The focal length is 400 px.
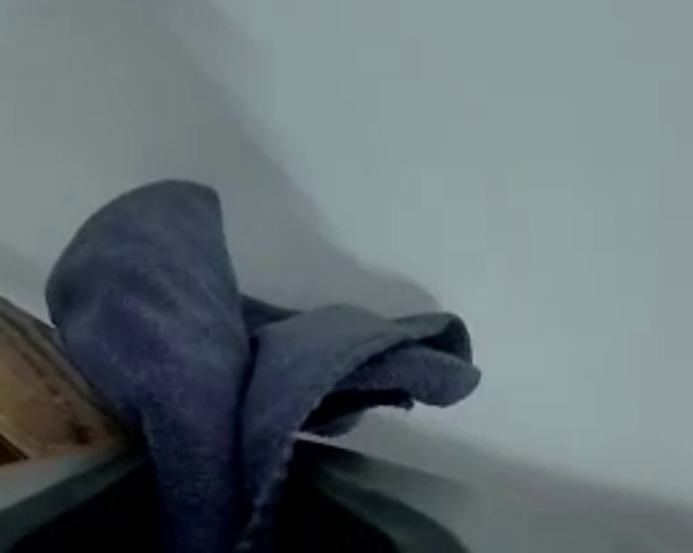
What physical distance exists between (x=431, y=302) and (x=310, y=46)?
0.103 metres

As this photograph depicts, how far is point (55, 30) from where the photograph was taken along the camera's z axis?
0.142 metres

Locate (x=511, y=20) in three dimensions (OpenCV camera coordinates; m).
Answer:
(0.059, -0.082, 0.121)

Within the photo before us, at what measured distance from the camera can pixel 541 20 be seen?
0.120m

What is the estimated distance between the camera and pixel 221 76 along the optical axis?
0.141 m

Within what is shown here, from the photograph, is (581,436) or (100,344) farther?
(581,436)

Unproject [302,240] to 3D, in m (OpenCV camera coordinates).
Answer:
(-0.017, -0.014, 0.158)

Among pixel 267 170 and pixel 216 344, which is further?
pixel 267 170

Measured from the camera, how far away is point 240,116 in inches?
5.73

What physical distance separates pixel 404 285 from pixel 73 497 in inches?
4.96

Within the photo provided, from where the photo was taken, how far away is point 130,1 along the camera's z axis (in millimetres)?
134

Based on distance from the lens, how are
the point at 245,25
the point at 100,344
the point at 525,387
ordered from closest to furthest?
1. the point at 100,344
2. the point at 245,25
3. the point at 525,387

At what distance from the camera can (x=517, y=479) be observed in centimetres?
17.7

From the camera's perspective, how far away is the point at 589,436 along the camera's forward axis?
16.5 cm

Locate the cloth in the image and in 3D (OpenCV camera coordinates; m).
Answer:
[192,328], at (-0.039, 0.014, 0.099)

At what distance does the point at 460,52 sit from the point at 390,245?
0.234ft

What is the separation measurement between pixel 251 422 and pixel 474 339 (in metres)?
0.096

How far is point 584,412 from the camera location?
0.162m
